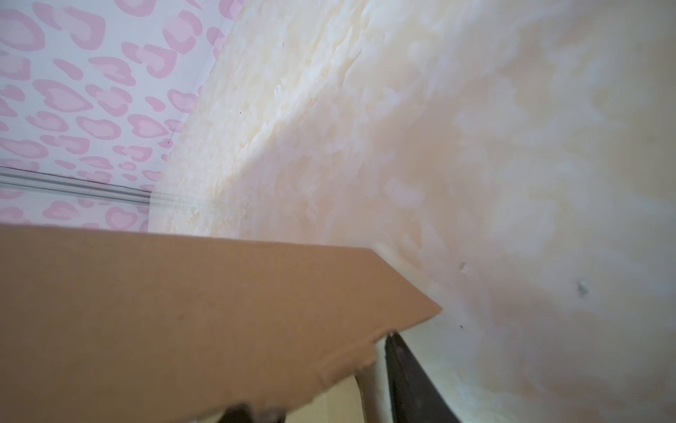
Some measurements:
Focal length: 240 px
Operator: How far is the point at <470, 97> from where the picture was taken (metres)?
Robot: ~0.117m.
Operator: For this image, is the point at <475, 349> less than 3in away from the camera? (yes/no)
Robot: No.
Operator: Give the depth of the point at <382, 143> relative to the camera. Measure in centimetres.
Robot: ~15.0cm.
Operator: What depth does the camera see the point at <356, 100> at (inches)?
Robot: ~6.7in.
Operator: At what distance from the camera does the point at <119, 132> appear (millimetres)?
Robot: ~546mm.
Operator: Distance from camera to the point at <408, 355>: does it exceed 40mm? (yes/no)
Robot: Yes.
